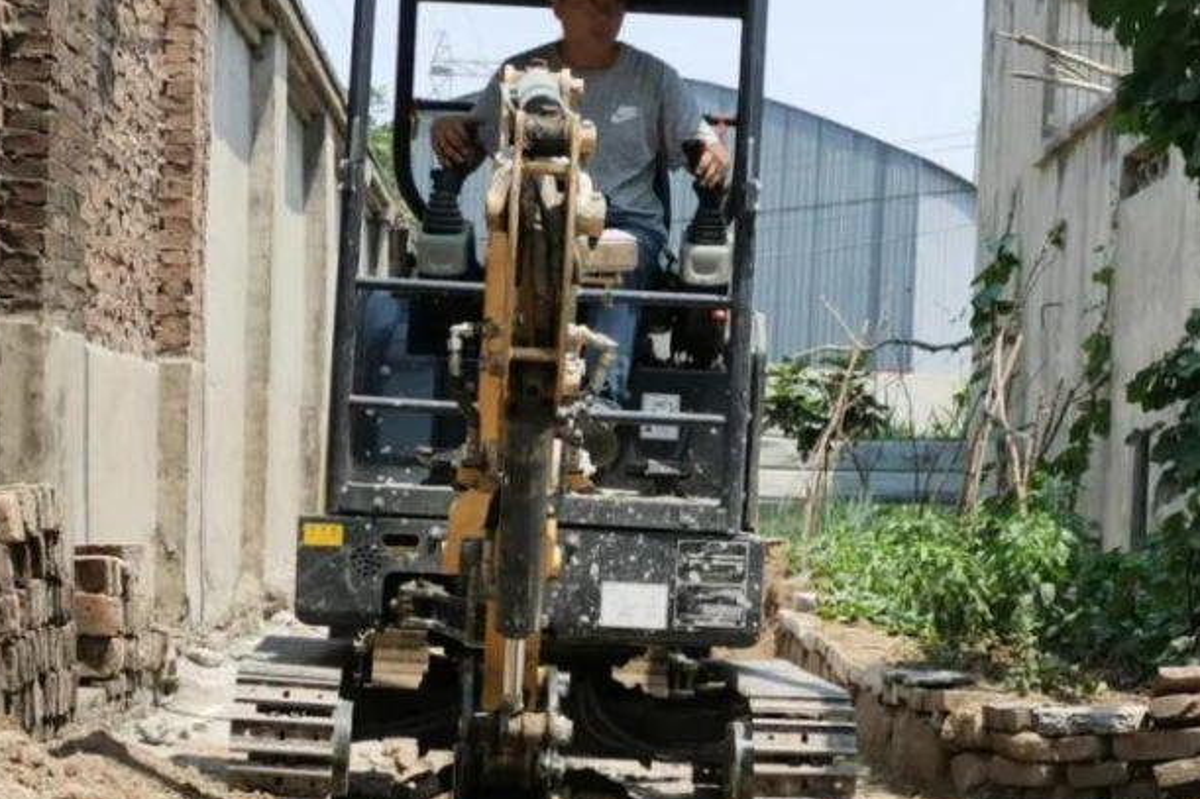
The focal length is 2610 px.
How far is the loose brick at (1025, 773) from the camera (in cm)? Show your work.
Edge pixels: (989, 770), (1054, 780)
Physical size ≈ 28.4 cm
Size in the image = sqrt((1054 - 989)^2 + (780 - 770)^2) = 66 px
Distance from the camera = focal length * physical size / size in the image = 2610 * 28.4 / 66 = 1123.1 cm
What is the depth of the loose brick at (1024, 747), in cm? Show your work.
Edge pixels: (992, 742), (1055, 751)
Physical size ≈ 27.5 cm
Size in the image = sqrt((1055 - 992)^2 + (751 - 742)^2) = 64 px
Distance from the camera = focal length * physical size / size in the image = 2610 * 27.5 / 64 = 1121.5 cm
